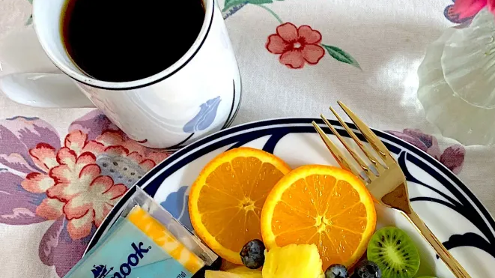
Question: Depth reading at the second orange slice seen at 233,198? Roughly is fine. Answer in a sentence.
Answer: The depth of the second orange slice seen at 233,198 is 47 cm.

